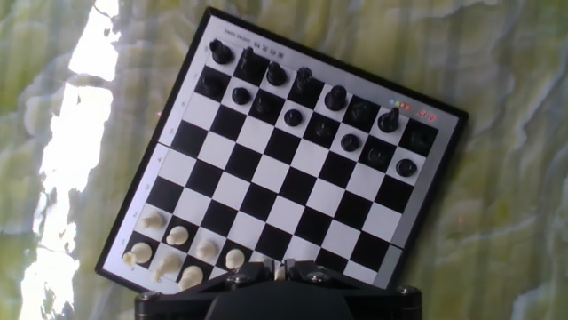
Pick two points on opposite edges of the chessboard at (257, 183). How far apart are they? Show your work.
Actual size: about 20.8 cm
Edge pixels: (152, 139), (411, 248)
Size in the image = sqrt((411 - 152)^2 + (248 - 139)^2) = 281 px
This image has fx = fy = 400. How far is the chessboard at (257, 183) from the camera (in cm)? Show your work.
Depth = focal length * actual size / size in the image = 400 * 20.8 / 281 = 29.6 cm
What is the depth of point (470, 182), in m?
0.305
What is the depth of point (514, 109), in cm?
30.5
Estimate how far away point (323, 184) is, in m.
0.295
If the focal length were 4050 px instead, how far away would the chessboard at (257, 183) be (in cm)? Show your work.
Depth = focal length * actual size / size in the image = 4050 * 20.8 / 281 = 299.8 cm
